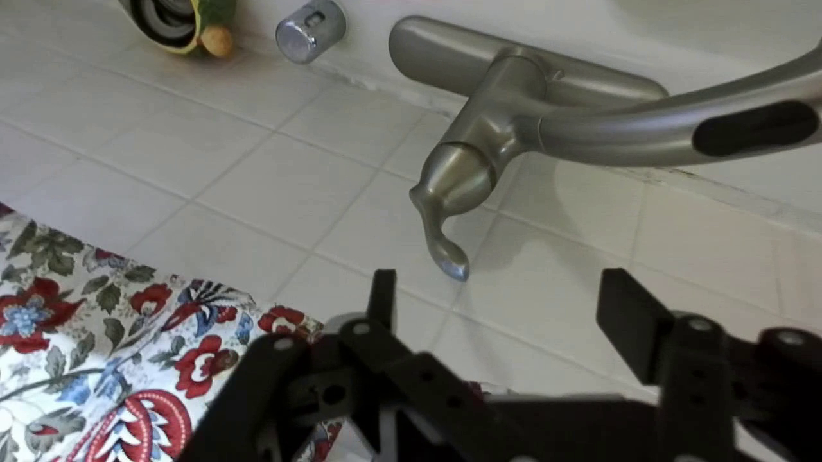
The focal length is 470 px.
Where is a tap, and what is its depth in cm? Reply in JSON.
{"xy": [706, 127], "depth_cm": 20.5}
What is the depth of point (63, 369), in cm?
23.2
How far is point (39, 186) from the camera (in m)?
0.366
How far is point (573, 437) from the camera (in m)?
0.086
